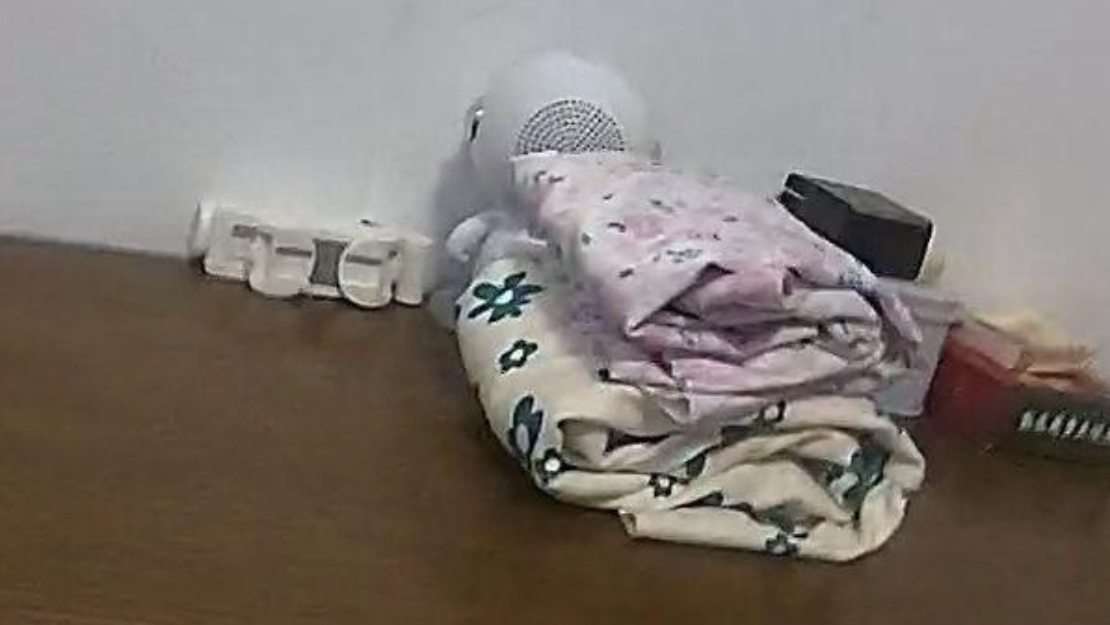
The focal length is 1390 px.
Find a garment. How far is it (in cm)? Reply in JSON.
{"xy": [807, 473], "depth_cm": 48.2}
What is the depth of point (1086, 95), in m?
0.686
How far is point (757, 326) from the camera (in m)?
0.452
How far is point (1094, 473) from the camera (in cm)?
64.8
